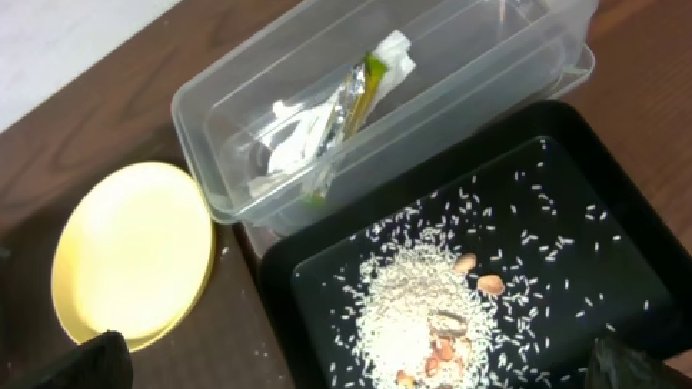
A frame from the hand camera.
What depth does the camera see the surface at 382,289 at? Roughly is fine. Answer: 37cm
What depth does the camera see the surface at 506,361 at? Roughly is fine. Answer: 32cm
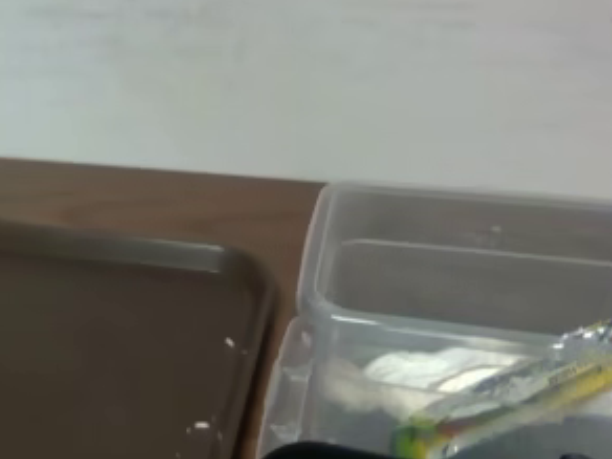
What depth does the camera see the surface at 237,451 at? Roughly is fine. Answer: 32cm
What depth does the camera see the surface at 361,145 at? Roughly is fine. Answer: 61cm
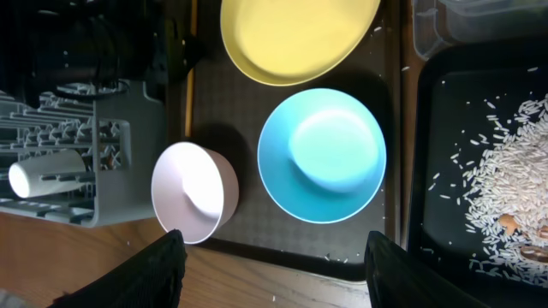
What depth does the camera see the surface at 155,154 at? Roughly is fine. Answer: 39cm
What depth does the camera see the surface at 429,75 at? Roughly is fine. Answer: 23cm
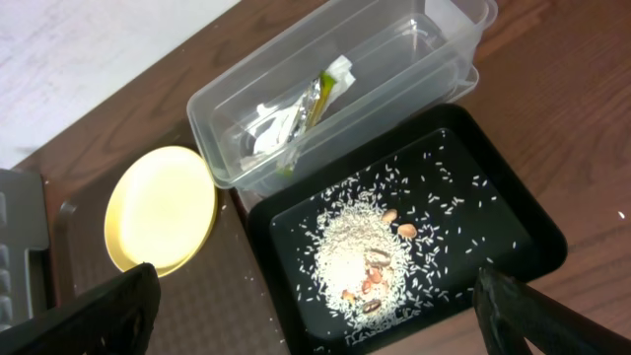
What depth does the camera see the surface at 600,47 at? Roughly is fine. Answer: 34cm
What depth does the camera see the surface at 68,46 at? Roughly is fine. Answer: 48cm
